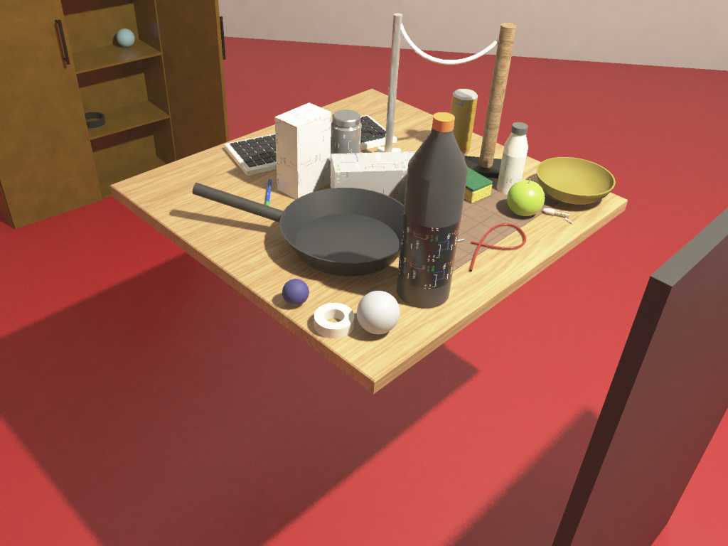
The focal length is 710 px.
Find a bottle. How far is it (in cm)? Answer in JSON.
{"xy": [513, 158], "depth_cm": 138.6}
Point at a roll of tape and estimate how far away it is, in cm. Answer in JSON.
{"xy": [331, 327], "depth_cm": 106.9}
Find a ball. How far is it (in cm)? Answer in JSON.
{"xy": [295, 291], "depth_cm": 110.6}
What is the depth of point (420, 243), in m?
1.068
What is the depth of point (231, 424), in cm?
193.6
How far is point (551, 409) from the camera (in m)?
2.030
